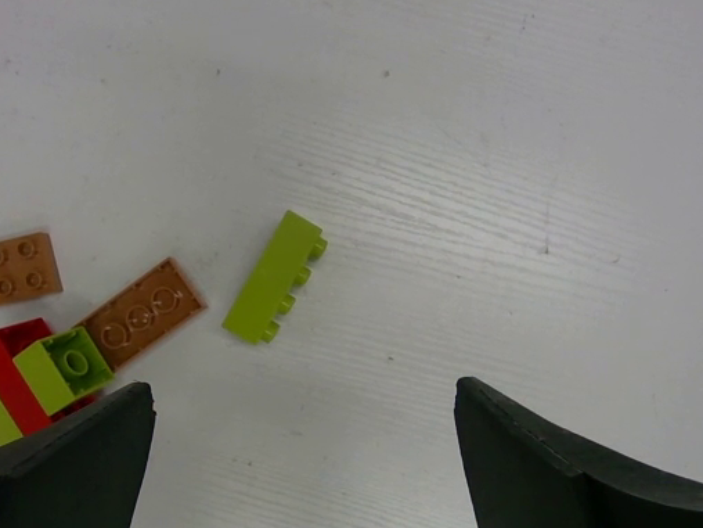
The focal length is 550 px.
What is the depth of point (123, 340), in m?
0.280
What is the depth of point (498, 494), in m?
0.112
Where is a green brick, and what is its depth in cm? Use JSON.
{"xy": [296, 244], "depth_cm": 25.6}
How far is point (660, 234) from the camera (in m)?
0.285
